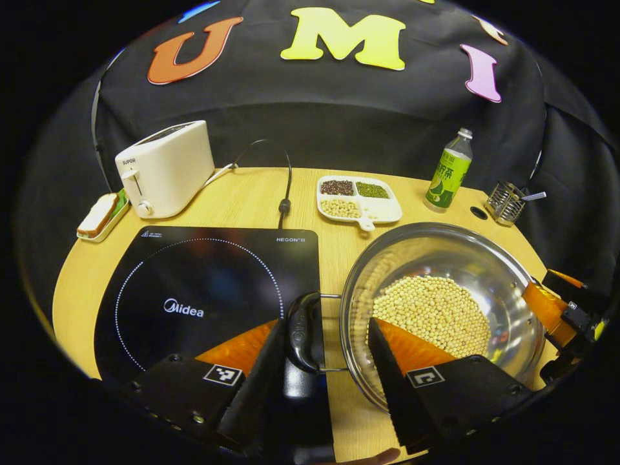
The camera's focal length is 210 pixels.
estimated 3D distance, the point at (391,289) to the steel pot @ (471,258)	11.8 cm
more remote of the induction cooktop @ (206,290) and the point at (389,151)	the point at (389,151)
straight-line distance the induction cooktop @ (206,290) to the point at (230,349)	9.9 cm
the steel pot @ (471,258) depth value	19.7 cm
camera depth of the point at (230,349)	9.5 cm
the point at (361,382) depth estimate	8.8 cm
